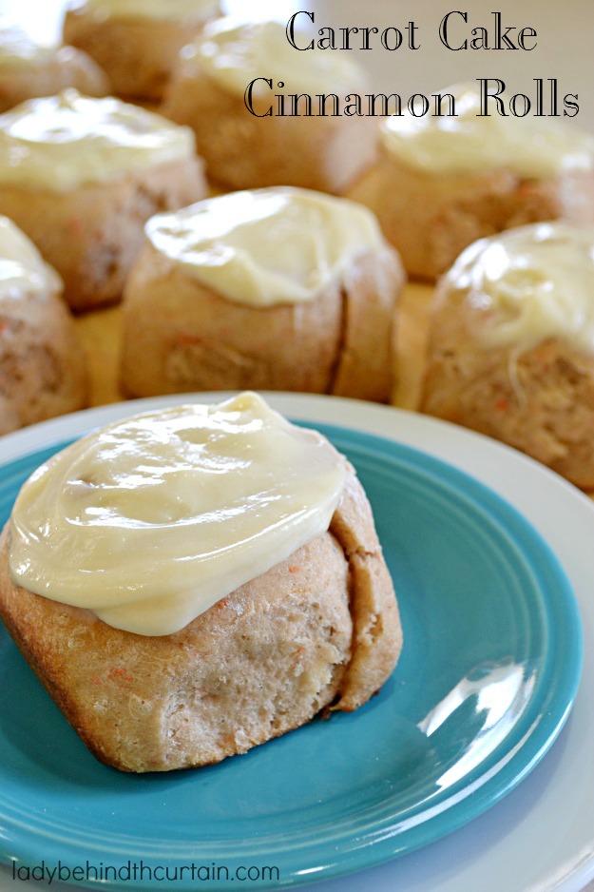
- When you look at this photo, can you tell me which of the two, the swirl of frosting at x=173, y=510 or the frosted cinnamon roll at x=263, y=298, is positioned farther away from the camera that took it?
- the frosted cinnamon roll
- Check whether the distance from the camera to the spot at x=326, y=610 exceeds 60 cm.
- no
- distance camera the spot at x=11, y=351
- 39.2 cm
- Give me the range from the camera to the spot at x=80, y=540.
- 28.2 cm
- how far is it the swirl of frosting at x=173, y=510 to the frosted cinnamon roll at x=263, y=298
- 11.3 cm
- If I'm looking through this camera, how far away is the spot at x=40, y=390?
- 40.2 cm
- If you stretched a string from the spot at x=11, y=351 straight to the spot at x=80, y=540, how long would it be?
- 12.2 cm
